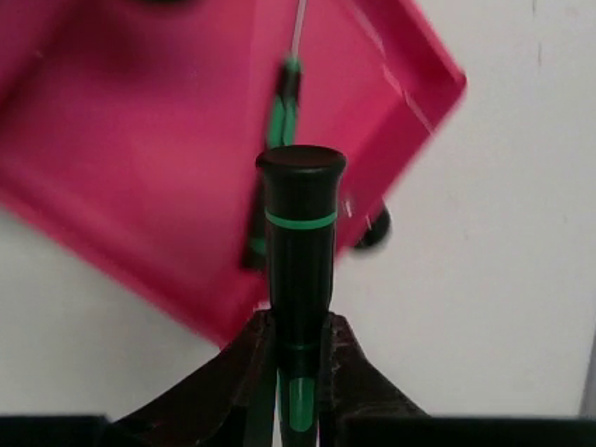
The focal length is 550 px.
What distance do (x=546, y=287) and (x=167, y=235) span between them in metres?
0.273

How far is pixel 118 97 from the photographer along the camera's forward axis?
22.8cm

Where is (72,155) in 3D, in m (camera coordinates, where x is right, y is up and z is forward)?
(-0.089, 0.027, 0.223)

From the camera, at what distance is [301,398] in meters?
0.154

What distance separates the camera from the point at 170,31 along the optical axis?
23.3 centimetres

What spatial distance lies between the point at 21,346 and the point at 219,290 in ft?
0.379

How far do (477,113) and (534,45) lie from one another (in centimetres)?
6.2

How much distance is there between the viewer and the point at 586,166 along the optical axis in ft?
1.257

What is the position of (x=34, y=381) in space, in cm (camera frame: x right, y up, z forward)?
(-13.9, -8.4, 29.1)

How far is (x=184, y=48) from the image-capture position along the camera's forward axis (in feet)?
0.775

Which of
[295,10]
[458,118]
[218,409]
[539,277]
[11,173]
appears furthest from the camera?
[539,277]

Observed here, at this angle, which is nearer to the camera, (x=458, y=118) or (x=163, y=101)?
(x=163, y=101)

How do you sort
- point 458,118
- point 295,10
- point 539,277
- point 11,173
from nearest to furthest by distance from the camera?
point 11,173 → point 295,10 → point 458,118 → point 539,277

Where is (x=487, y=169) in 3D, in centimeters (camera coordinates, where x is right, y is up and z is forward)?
(12.4, 3.5, 36.0)

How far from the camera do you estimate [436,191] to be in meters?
0.351

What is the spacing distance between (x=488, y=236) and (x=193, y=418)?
322 mm

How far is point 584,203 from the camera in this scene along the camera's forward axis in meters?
0.385

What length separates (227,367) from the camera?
10.0 centimetres

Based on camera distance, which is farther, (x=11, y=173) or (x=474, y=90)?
(x=474, y=90)

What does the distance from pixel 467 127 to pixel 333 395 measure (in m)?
0.300

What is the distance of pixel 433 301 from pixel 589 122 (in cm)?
16.9

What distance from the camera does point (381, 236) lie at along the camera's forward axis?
0.272 m

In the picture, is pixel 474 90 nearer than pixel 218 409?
No
